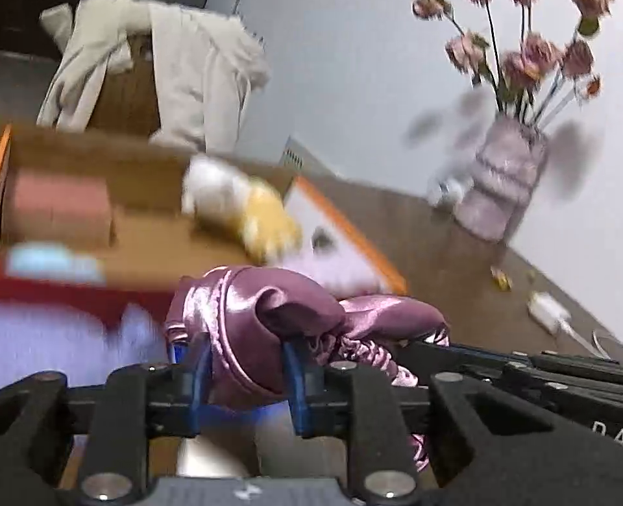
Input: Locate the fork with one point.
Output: I can't see the fork here.
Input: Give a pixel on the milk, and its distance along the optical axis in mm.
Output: I'd need a view that shows the milk, and this one doesn't.
Input: Locate a cardboard box with one point.
Output: (148,246)
Input: Give the pixel coordinates of the purple bonnet.
Output: (285,322)
